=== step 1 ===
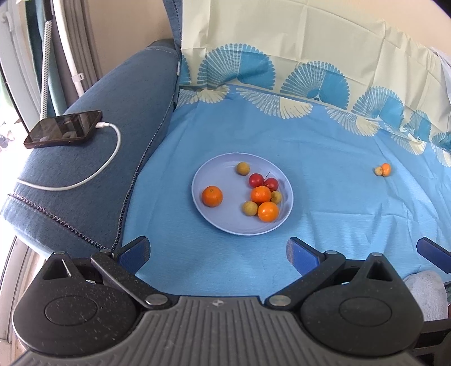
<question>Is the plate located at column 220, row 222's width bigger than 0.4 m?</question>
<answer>no</answer>
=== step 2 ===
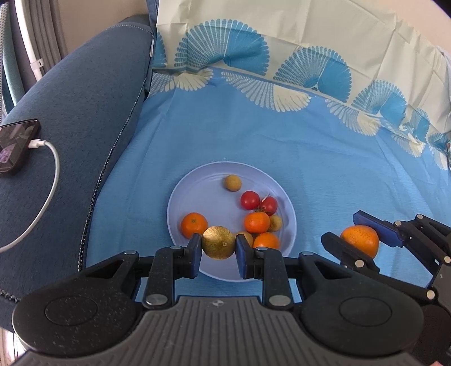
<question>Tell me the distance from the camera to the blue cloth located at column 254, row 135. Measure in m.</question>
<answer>0.43</answer>
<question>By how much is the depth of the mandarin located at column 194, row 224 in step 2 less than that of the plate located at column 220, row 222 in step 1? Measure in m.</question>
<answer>0.09</answer>
